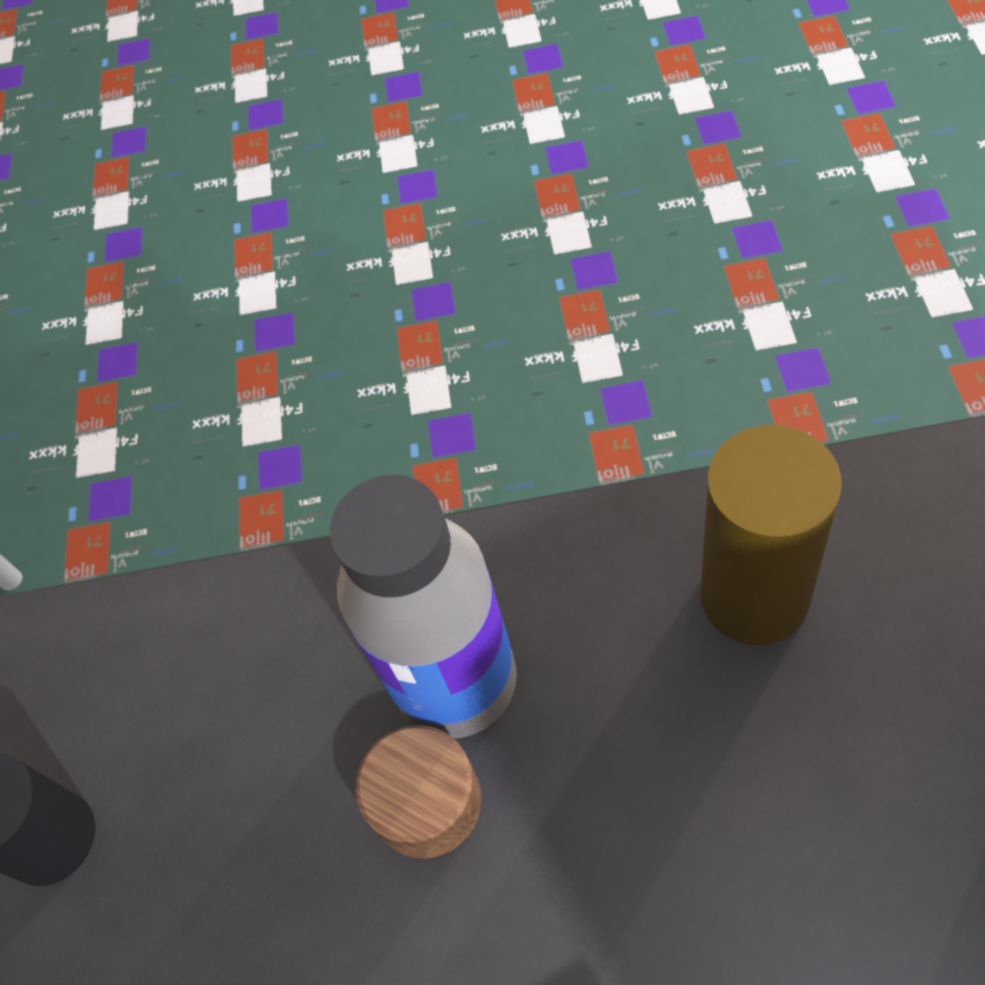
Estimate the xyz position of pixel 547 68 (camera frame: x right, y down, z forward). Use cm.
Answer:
(8.5, -65.9, 173.7)

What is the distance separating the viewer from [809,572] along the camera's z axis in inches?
13.29

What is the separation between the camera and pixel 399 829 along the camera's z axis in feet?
1.10

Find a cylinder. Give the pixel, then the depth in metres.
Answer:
(419, 791), 0.342 metres

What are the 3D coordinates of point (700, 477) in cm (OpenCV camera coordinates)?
(7.7, -0.6, 41.2)

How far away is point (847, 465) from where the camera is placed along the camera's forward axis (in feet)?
1.33

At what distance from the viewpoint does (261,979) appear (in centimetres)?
34.3

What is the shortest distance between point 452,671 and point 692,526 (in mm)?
120

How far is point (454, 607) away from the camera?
1.002 feet

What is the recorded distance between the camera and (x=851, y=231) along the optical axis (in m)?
1.49

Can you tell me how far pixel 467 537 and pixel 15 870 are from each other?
178 mm

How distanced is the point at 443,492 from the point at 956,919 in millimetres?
1071

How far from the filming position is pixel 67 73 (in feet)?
6.20

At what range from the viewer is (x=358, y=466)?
1.41m

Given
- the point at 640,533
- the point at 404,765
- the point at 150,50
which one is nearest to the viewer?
the point at 404,765

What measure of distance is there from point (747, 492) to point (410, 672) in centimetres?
10.9

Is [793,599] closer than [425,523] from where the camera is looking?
No

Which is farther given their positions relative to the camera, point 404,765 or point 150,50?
point 150,50
